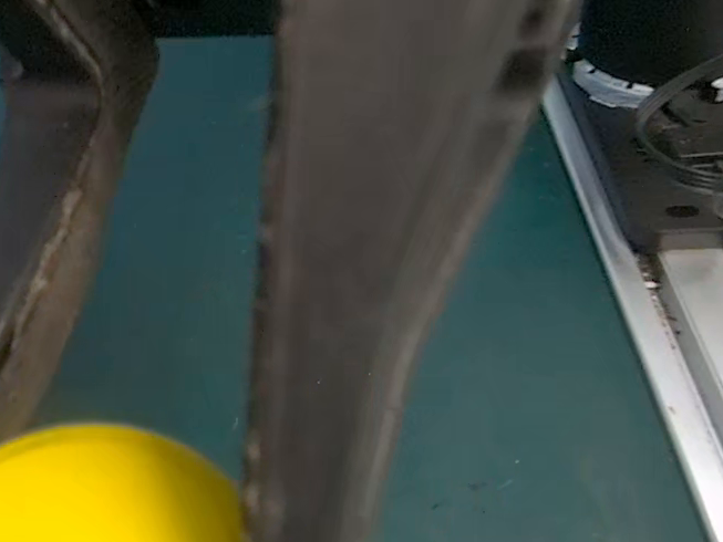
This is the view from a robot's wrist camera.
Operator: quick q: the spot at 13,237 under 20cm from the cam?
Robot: yes
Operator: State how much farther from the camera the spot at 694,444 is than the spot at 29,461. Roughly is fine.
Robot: 23cm
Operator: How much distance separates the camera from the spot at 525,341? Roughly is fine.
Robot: 32cm
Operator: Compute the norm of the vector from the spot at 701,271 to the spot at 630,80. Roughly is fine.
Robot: 8cm
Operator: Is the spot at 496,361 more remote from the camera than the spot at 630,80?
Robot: no
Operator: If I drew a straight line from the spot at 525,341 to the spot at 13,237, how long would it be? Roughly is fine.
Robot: 25cm
